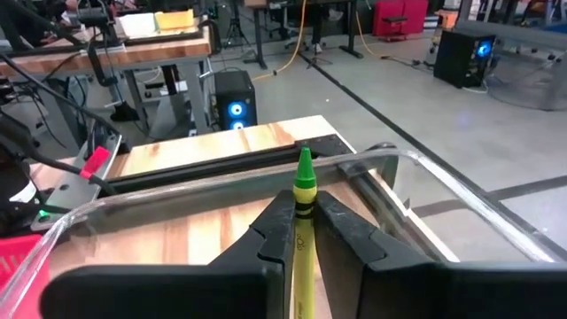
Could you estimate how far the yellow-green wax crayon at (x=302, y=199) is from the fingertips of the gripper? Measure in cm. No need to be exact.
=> 1
